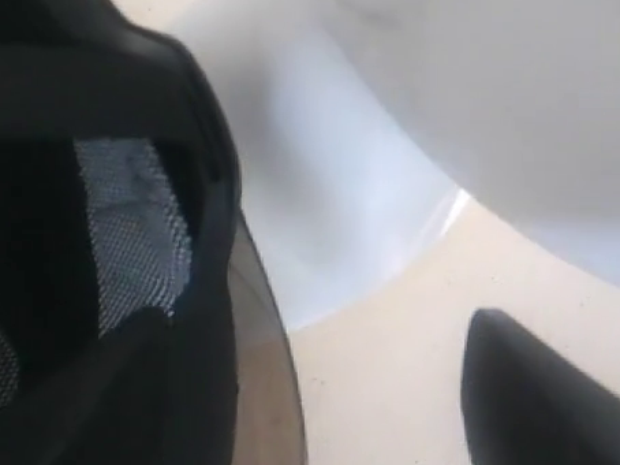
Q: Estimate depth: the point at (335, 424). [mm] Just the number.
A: 317
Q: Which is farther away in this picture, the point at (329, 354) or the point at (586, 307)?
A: point at (586, 307)
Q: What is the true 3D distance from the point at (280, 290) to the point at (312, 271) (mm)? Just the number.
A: 18
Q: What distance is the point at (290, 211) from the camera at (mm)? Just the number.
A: 317
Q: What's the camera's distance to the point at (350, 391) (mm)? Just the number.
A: 324
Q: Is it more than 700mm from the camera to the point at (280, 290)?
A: no
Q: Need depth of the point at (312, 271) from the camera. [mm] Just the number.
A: 325
